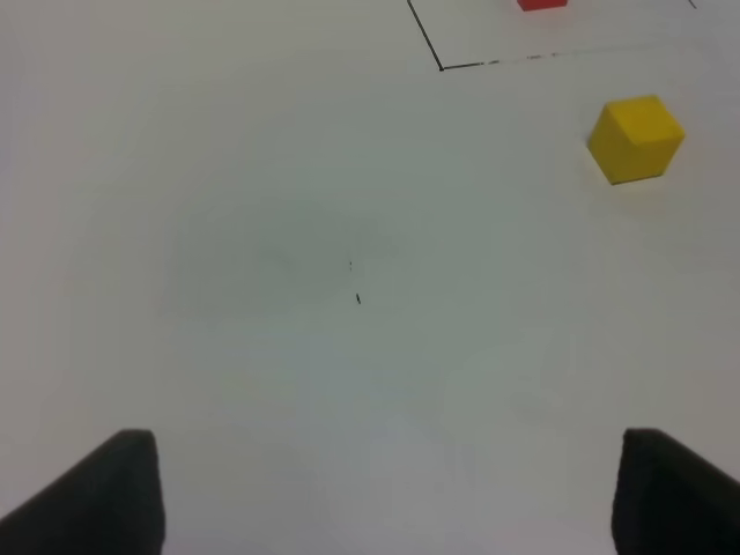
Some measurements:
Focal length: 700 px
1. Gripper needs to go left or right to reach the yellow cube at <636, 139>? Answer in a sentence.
To center on the yellow cube at <636, 139>, the arm must translate right.
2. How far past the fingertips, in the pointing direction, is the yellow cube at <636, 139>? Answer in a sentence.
For the fingertips to be even with the yellow cube at <636, 139>, the arm must advance 340 mm.
